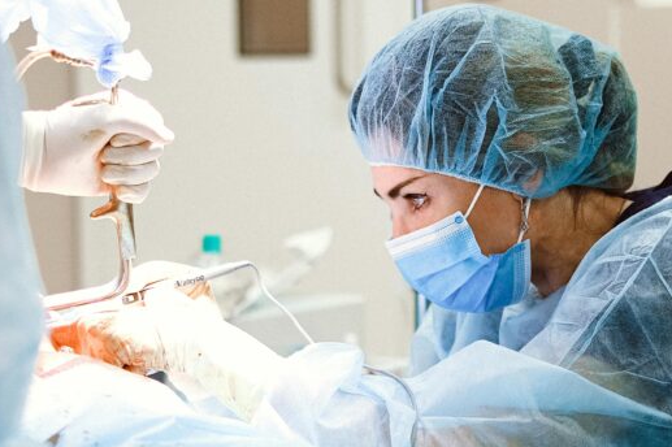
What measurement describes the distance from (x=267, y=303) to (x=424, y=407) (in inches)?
38.2

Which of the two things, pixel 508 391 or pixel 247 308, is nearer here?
pixel 508 391

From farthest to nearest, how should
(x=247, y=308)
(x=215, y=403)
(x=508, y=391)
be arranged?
(x=247, y=308) → (x=215, y=403) → (x=508, y=391)

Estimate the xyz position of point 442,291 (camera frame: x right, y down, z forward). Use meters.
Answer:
(0.14, 0.09, 1.84)

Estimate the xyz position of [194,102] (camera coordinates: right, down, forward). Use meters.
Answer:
(-0.40, -0.34, 3.80)

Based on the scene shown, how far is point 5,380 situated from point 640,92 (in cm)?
256

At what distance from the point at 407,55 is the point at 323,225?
188cm

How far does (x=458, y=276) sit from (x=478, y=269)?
32 mm

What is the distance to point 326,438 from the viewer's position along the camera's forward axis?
4.98 ft

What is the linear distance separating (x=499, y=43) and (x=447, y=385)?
17.9 inches

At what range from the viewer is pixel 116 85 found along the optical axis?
168 cm

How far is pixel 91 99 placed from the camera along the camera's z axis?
5.86 feet

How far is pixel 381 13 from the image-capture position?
138 inches

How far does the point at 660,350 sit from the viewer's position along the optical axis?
1578 mm

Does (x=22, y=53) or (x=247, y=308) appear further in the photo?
(x=22, y=53)

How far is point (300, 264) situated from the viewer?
2.64 metres

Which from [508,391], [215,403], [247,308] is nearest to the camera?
[508,391]

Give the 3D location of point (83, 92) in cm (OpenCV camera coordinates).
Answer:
(-74, -38, 397)

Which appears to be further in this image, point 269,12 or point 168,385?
point 269,12

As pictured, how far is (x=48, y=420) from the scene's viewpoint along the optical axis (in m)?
1.38

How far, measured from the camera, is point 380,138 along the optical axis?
1.83 metres

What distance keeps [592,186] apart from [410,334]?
1733 mm

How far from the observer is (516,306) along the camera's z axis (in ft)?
6.22
